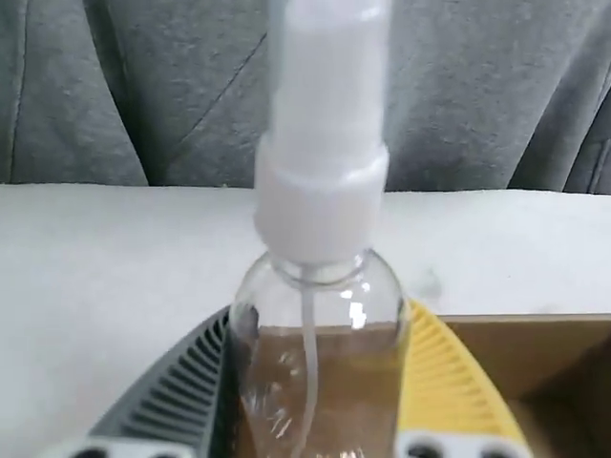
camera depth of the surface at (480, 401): 8 cm
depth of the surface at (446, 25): 27 cm
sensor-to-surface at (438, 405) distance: 8 cm
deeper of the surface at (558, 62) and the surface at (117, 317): the surface at (558, 62)
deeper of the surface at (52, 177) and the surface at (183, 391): the surface at (52, 177)
